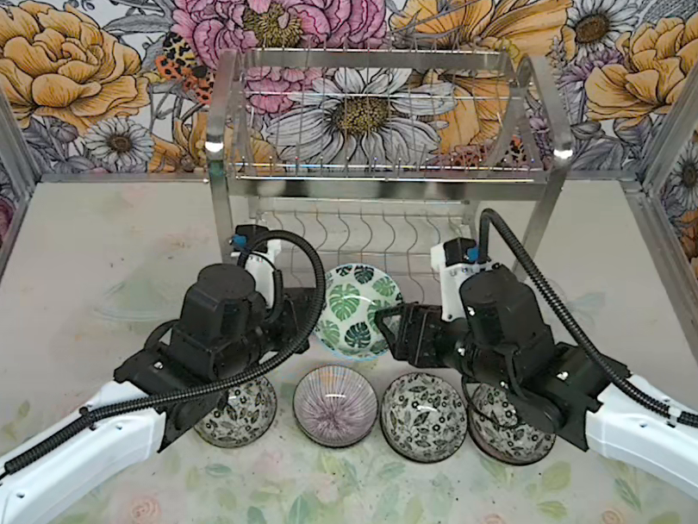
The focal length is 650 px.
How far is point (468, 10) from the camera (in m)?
1.019
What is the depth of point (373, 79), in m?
1.109
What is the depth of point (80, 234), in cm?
114.7
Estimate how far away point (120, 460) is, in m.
0.543
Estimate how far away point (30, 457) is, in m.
0.487
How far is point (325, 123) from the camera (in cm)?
117.6
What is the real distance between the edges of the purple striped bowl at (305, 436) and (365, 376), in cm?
11.3
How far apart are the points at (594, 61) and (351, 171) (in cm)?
46.4
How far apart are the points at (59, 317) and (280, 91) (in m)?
0.516
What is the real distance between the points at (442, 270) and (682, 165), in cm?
72.1
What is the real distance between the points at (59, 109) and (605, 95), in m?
0.956
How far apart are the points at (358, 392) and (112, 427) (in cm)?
43.9
